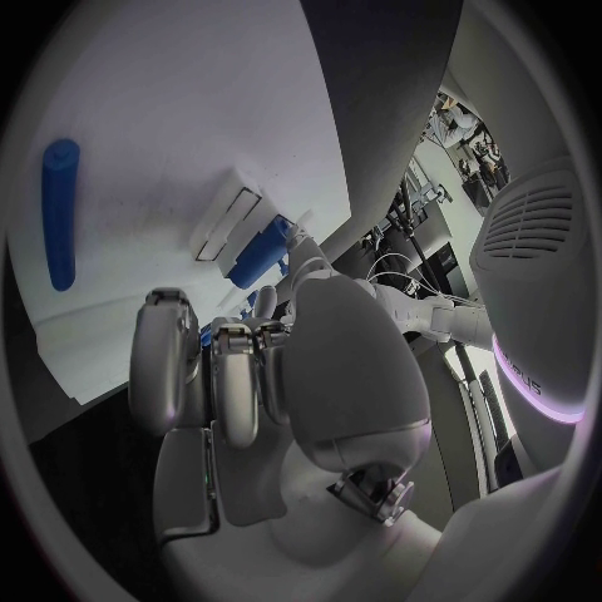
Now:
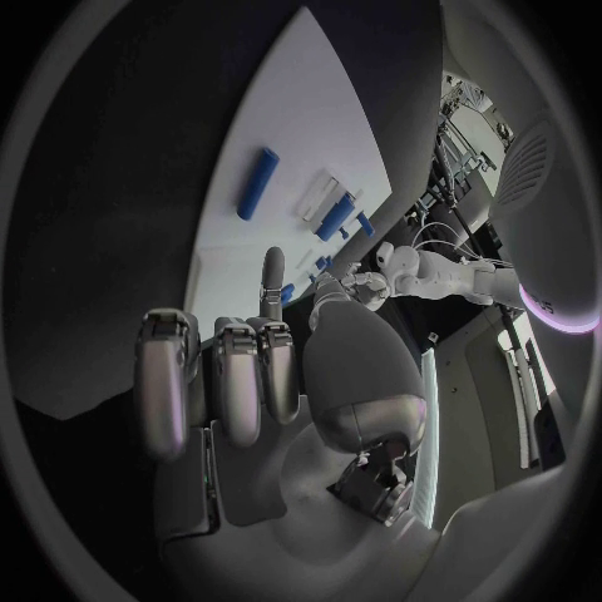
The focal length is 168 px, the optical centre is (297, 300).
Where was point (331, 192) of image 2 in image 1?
[247, 215]
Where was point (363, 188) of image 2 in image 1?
[313, 209]
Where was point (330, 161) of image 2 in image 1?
[244, 156]
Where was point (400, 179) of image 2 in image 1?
[362, 202]
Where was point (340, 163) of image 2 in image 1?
[268, 163]
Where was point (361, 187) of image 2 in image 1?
[311, 208]
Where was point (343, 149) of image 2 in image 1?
[272, 136]
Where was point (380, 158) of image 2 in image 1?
[341, 168]
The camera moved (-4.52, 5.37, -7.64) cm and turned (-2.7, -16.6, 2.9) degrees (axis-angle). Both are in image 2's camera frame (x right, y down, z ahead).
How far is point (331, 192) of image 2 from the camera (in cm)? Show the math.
In image 1: (247, 215)
Lens distortion: too large to triangulate
Depth ≈ 18.4 cm
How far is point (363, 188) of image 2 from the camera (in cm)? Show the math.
In image 1: (313, 209)
Lens distortion: too large to triangulate
Depth ≈ 24.6 cm
